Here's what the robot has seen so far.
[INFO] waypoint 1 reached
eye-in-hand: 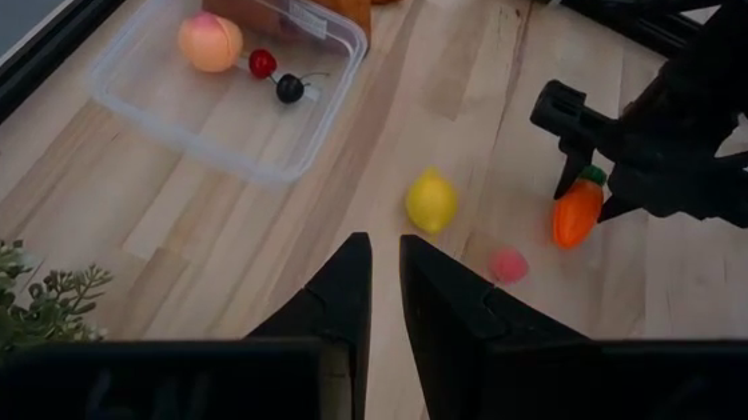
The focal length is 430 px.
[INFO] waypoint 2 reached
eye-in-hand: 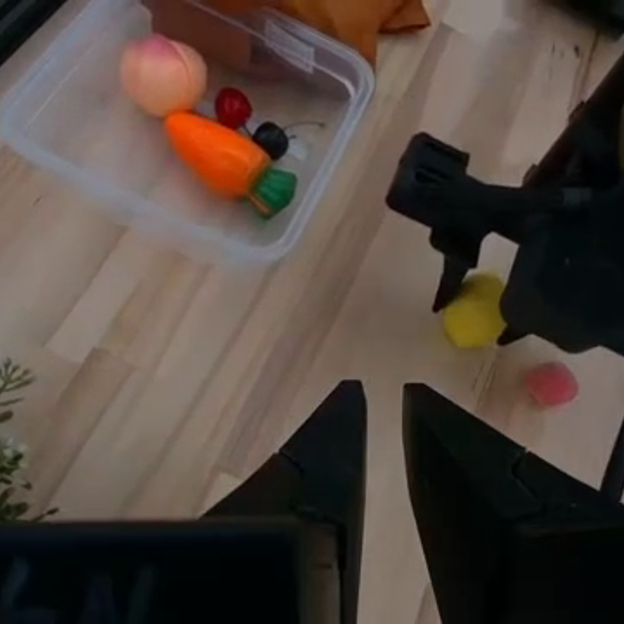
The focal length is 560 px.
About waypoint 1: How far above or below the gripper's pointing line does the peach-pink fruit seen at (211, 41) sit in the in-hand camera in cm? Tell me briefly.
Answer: 5 cm up relative to the gripper axis.
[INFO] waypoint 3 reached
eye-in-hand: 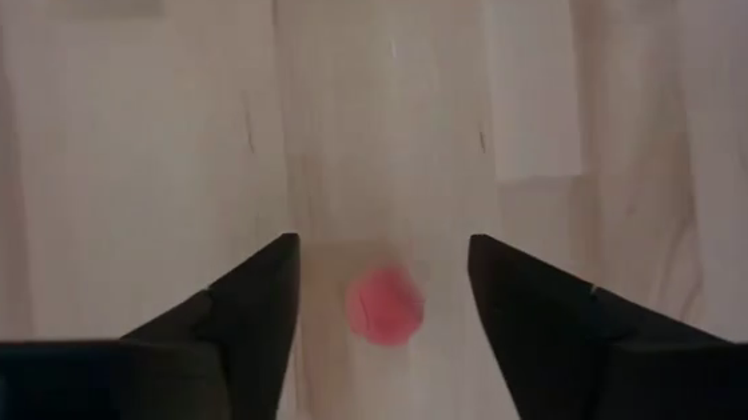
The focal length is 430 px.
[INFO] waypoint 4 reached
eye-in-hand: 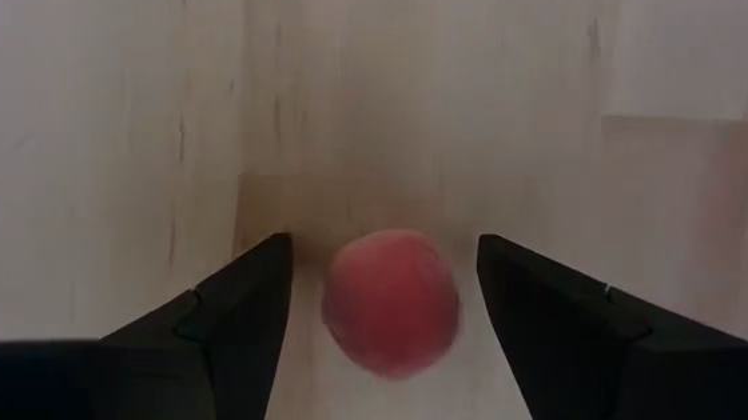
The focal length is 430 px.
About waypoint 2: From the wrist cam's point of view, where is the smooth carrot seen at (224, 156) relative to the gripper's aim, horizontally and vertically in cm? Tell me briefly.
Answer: Approximately 8 cm left and 3 cm up.
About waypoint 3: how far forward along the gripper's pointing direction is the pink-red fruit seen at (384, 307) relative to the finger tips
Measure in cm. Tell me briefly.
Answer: Estimated 5 cm.
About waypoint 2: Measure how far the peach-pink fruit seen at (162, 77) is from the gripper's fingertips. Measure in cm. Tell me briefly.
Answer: Something like 31 cm.
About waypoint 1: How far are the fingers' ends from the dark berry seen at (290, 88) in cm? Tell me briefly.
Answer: I'd put it at 30 cm.
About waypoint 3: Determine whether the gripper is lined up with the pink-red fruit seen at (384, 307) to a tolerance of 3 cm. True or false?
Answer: false
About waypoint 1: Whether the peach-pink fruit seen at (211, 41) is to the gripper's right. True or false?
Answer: false
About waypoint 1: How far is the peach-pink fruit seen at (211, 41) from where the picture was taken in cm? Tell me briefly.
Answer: 36 cm or so.
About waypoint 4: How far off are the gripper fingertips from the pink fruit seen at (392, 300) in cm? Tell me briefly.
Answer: My estimate: 2 cm.
